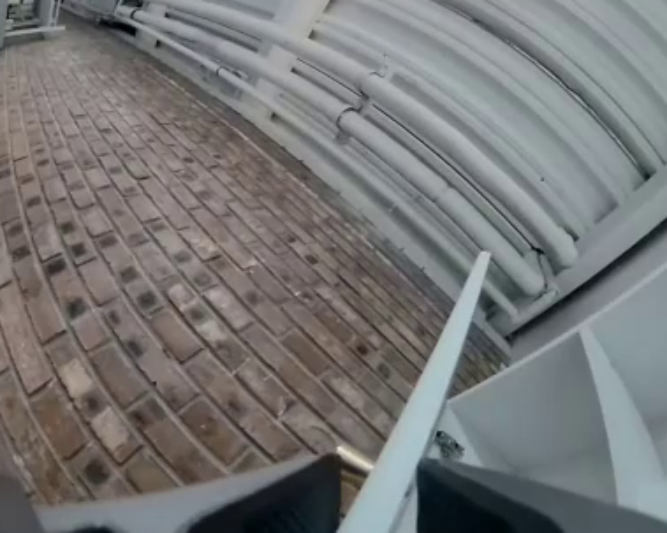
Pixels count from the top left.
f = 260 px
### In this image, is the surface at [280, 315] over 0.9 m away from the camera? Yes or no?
No

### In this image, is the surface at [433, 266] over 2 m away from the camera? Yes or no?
No

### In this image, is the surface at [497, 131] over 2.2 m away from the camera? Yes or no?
No

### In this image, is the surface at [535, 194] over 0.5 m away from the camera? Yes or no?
Yes

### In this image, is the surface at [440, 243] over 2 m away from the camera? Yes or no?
No

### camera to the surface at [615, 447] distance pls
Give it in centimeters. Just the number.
9.7

